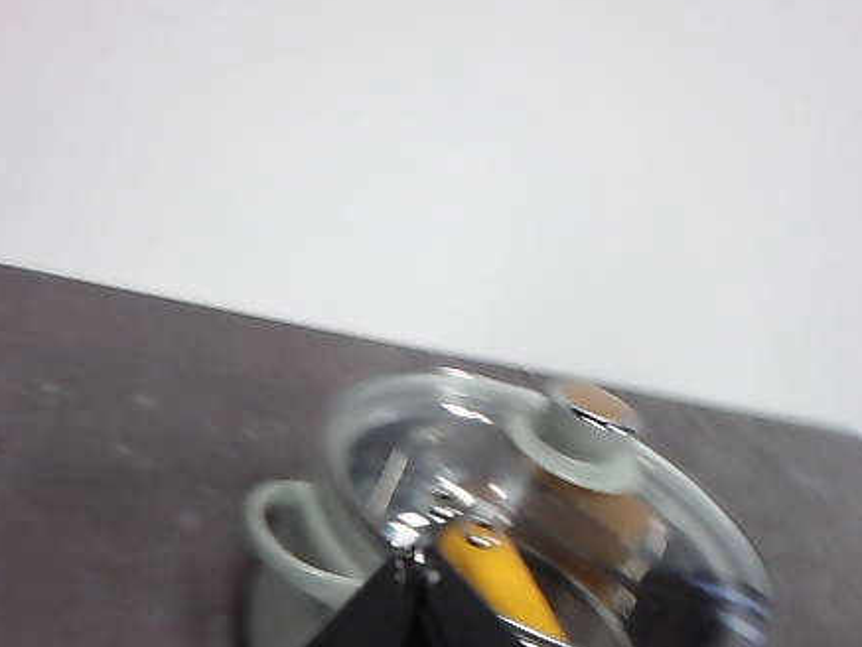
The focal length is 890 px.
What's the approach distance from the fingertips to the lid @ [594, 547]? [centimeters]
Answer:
29.6 centimeters or so.
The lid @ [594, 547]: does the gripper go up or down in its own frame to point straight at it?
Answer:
Move down.
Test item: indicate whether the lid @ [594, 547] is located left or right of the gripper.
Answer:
Right, judging by the image.
